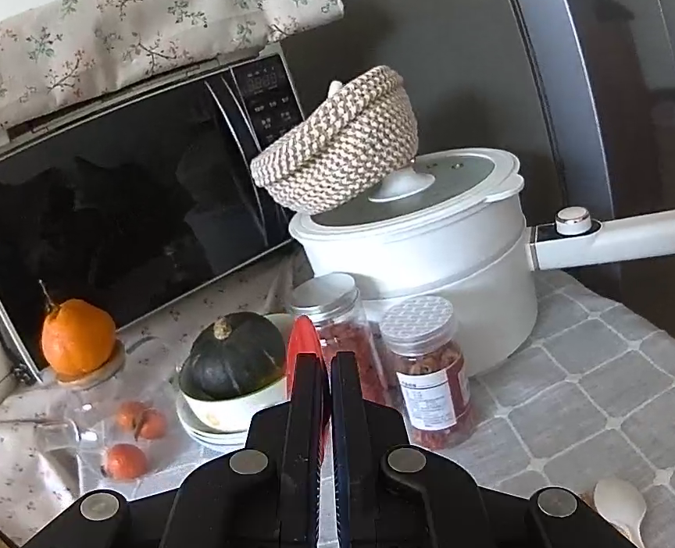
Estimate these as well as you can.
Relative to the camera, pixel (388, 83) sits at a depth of 0.412 metres.
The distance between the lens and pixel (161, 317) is 0.583 metres.
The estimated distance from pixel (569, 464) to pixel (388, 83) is 0.357 metres.
